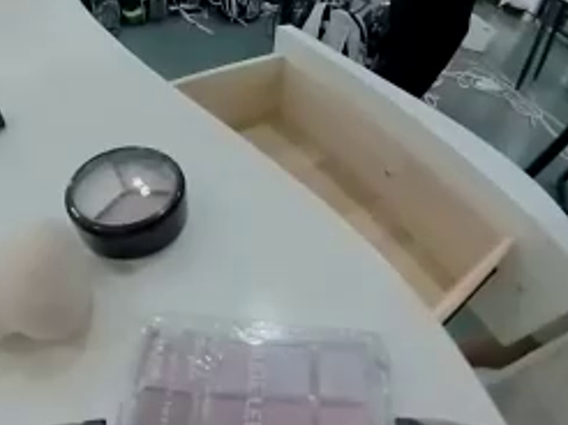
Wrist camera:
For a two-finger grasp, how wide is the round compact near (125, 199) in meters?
0.046 metres.
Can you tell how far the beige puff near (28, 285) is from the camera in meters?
0.095 metres.
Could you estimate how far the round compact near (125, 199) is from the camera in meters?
0.133 metres.
